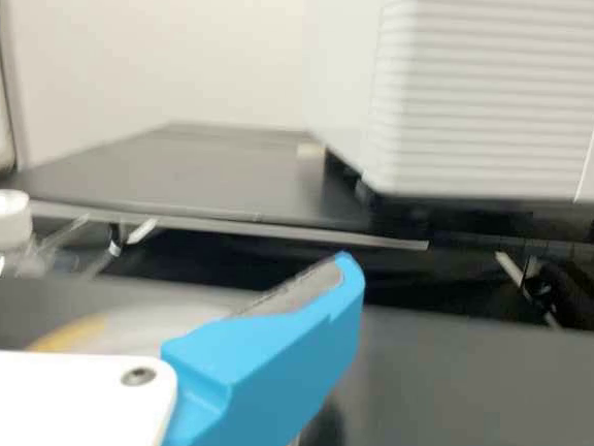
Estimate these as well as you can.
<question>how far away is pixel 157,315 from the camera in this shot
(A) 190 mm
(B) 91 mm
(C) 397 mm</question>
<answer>A</answer>
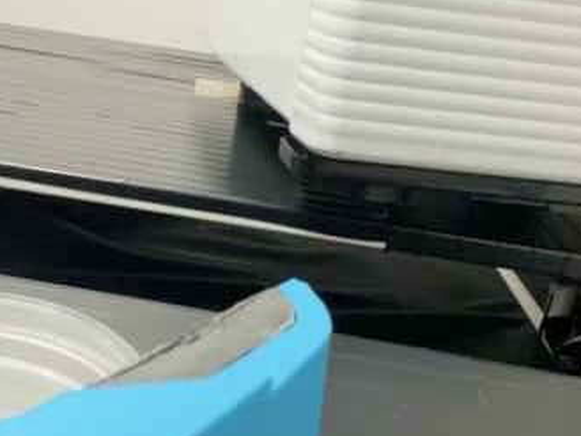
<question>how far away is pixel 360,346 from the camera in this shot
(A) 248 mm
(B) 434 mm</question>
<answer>A</answer>
